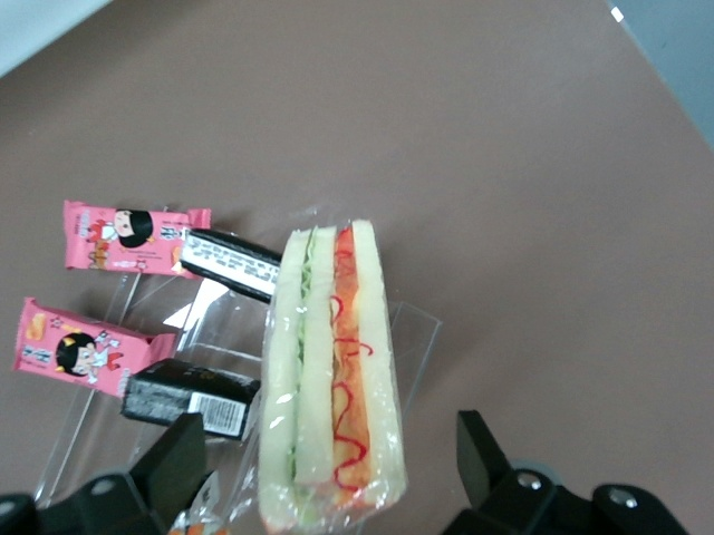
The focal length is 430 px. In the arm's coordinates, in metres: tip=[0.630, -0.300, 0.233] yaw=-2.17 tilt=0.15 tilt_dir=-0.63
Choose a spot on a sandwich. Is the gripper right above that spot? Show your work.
Sandwich: at (329, 380)
Going straight down, the gripper lands at: (335, 411)
Gap right in the picture ≈ -0.003 m
Gap up in the picture ≈ 0.009 m
Picture right, in the arm's axes = (cos(yaw), sin(yaw)) = (cos(-2.17), sin(-2.17)) = (-0.564, -0.826)
Picture up, in the arm's axes = (-sin(yaw), cos(yaw)) = (0.826, -0.564)
Move = gap right × picture right + gap up × picture up = -0.003 × (-0.564, -0.826) + 0.009 × (0.826, -0.564) = (0.009, -0.003) m
Goal = tip + move = (0.630, -0.300) + (0.009, -0.003) = (0.639, -0.303) m
Distance to move = √(0.009² + (-0.003)²) = 0.009 m
Lined up (within 0.02 m)? 0.009 < 0.02, so yes
